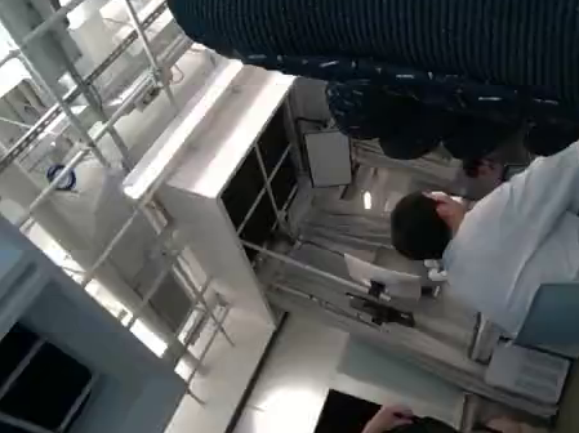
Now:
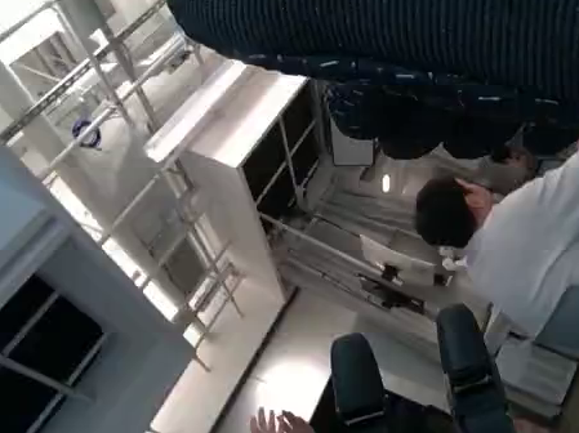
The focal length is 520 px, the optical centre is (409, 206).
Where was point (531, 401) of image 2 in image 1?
[528, 403]
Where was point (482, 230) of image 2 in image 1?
[457, 237]
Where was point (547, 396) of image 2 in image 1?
[543, 396]
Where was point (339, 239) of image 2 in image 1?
[324, 259]
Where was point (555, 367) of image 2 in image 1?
[548, 368]
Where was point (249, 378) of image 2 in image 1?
[245, 407]
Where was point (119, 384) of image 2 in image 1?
[112, 426]
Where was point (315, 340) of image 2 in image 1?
[308, 364]
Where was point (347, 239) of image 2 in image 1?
[332, 259]
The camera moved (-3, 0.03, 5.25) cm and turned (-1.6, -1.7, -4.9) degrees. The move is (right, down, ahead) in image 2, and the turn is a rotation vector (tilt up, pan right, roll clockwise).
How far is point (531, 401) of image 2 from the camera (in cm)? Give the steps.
Same point in image 1: (528, 403)
Lens distortion: small
Without the rotation = (528, 403) rotated by (1.6, 1.7, 4.9) degrees = (526, 398)
Parallax in x = 526 - 531 = -5 px, too small to triangulate
Estimated depth ≈ 407.8 cm
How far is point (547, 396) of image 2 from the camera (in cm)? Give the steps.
Same point in image 1: (543, 396)
Lens distortion: small
Without the rotation = (543, 396) rotated by (1.6, 1.7, 4.9) degrees = (542, 392)
Parallax in x = 542 - 547 = -5 px, too small to triangulate
Estimated depth ≈ 397.5 cm
